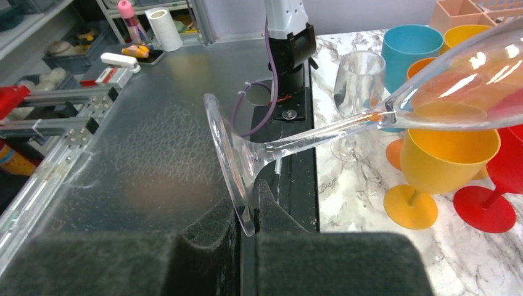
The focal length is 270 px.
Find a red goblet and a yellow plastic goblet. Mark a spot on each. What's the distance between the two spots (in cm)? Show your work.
Red goblet: at (485, 209), depth ≈ 38.1 cm
Yellow plastic goblet: at (443, 163), depth ≈ 26.1 cm
Offset across the image ≈ 16.1 cm
Depth offset = 38.1 − 26.1 = 12.0 cm
Straight-line distance = √(offset across the image² + depth offset²) = √(16.1² + 12.0²) = 20.1 cm
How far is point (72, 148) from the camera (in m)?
0.604
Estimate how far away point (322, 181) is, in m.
0.455
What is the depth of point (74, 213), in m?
0.485
